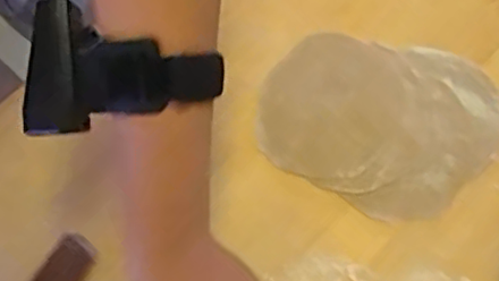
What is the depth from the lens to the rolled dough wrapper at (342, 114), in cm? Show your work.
Edges: (338, 33), (338, 193)
Real size across the line of sight ≈ 11.2 cm
Apparent size = 193 − 33 = 160 px
Focal length ≈ 680 px
Depth = focal length × real size ÷ apparent size = 680 × 11.2 ÷ 160 = 47.6 cm
